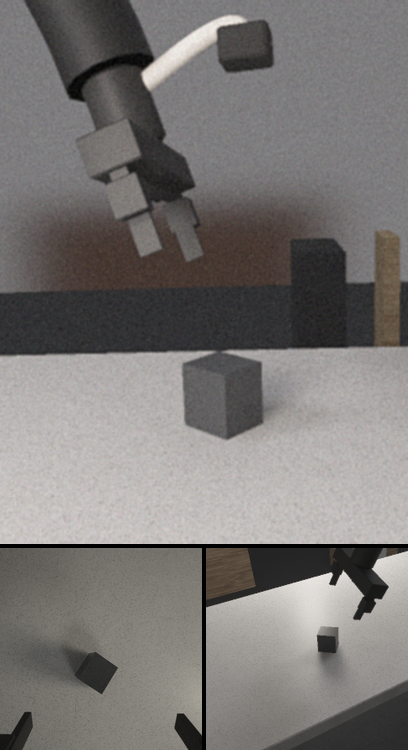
depth order pixel column 44, row 651 vs pixel column 118, row 614 - farther - pixel column 118, row 614
sensor-to-block @ column 96, row 671 distance - 0.191 metres
pixel column 39, row 665 observed depth - 0.214 metres
